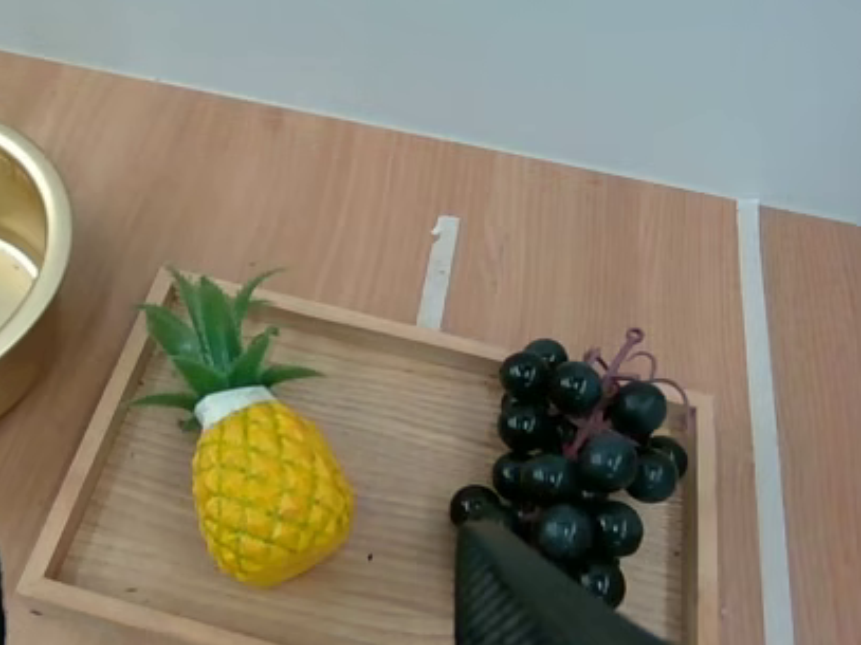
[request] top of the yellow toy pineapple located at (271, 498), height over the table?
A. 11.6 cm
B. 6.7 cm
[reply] B. 6.7 cm
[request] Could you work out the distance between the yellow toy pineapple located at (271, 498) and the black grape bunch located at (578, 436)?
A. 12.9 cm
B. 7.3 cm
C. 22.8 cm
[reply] A. 12.9 cm
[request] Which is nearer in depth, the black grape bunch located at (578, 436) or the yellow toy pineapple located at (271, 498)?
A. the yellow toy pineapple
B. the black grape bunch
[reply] A. the yellow toy pineapple
